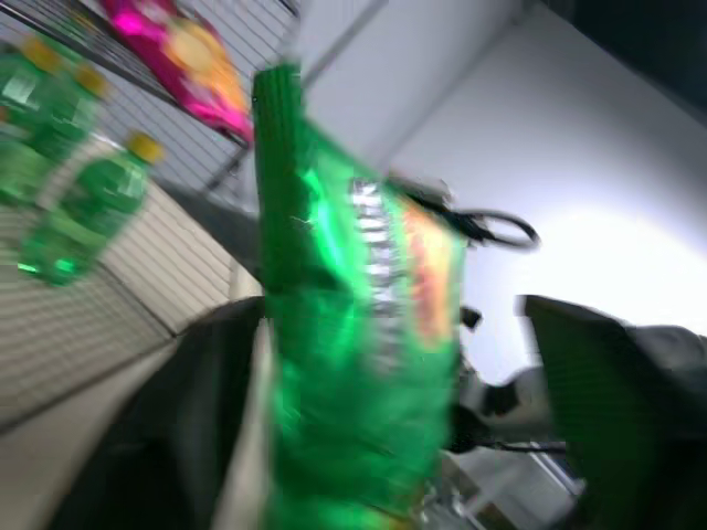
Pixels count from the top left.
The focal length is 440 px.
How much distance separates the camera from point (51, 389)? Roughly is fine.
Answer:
12 inches.
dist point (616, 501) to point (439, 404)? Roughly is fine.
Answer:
2 inches.
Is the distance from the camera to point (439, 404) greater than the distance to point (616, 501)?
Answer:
Yes.
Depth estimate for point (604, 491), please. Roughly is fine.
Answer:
3 inches.
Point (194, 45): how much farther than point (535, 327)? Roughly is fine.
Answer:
10 inches.
